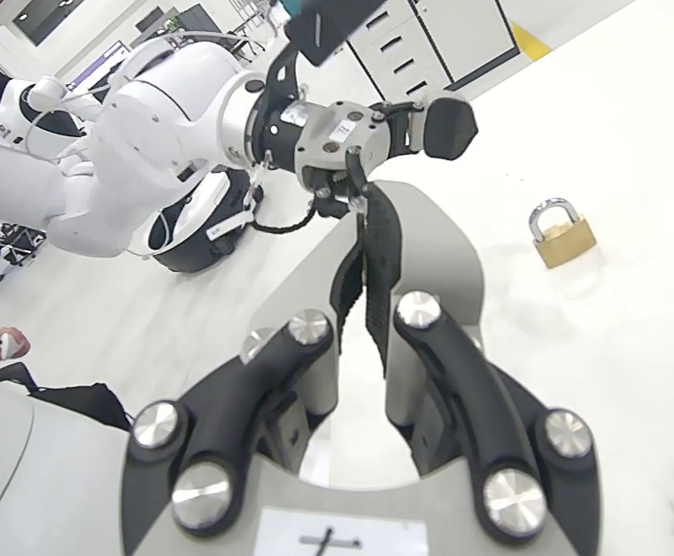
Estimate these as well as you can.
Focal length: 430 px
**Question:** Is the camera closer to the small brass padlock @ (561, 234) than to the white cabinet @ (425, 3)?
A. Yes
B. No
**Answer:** A

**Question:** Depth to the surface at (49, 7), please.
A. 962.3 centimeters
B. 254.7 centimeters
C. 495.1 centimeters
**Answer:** C

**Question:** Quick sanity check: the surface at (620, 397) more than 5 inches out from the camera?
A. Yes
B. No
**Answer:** A

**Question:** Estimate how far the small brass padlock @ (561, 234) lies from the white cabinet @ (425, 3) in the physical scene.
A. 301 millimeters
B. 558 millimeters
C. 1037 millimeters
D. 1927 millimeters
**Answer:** D

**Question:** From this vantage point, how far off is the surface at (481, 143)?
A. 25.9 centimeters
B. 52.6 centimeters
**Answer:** B

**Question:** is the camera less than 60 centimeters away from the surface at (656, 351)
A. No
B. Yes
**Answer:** B

